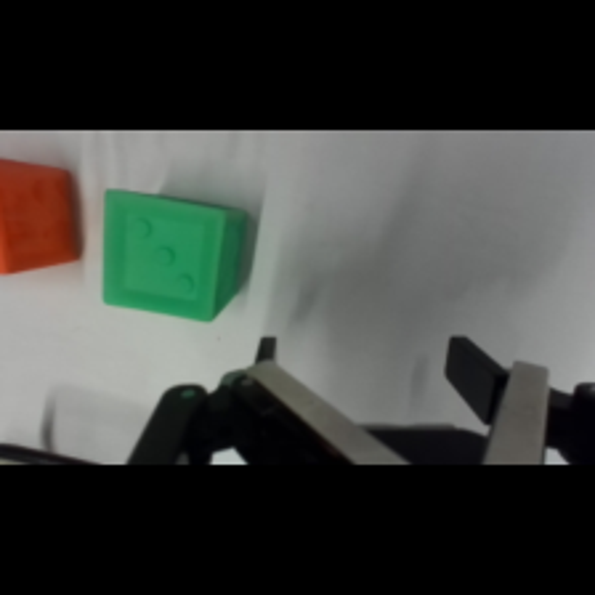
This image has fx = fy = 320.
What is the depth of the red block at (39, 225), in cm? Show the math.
True size ≈ 5.3 cm
Opposite edges: (39, 166), (39, 266)
Apparent size = 266 - 166 = 100 px
Depth = focal length × true size / apparent size = 320 × 5.3 / 100 = 17.0 cm
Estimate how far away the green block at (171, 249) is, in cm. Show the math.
True size ≈ 5.1 cm
Opposite edges: (161, 311), (180, 201)
Apparent size = √((180 - 161)² + (311 - 201)²) = 112 px
Depth = focal length × true size / apparent size = 320 × 5.1 / 112 = 14.6 cm
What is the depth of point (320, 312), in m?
0.20
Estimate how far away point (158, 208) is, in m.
0.14
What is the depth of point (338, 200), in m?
0.18
